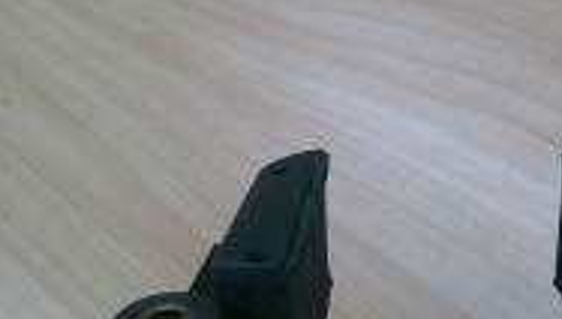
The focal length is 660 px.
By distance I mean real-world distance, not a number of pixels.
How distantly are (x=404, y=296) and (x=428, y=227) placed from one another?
0.026 meters

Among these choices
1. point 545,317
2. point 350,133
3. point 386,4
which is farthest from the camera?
point 386,4

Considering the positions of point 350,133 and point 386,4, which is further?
point 386,4

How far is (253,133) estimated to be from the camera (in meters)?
0.256

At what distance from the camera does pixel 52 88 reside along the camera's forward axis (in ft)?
0.976

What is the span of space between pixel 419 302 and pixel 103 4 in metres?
0.210

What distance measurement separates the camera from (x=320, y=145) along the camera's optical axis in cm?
24.5

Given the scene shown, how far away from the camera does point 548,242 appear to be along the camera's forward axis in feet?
0.659

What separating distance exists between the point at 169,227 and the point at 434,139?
0.100 meters

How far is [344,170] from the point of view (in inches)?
9.30

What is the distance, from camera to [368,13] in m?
0.279

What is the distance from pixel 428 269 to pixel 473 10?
4.67 inches

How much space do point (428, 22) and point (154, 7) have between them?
0.127 m

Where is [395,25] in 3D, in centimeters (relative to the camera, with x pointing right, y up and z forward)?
(4.8, 5.6, 27.0)

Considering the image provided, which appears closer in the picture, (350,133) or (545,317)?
(545,317)

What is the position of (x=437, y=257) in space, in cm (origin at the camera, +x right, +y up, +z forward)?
(5.1, -3.2, 20.8)

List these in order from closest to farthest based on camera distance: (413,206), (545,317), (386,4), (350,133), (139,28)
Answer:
1. (545,317)
2. (413,206)
3. (350,133)
4. (386,4)
5. (139,28)

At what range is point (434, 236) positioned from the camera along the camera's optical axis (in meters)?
0.212

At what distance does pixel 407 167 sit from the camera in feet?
0.756

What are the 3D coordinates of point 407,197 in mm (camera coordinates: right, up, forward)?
(44, -13, 223)

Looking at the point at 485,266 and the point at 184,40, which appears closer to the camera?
the point at 485,266

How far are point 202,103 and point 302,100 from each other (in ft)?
0.134

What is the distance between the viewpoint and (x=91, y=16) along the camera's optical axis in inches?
12.61
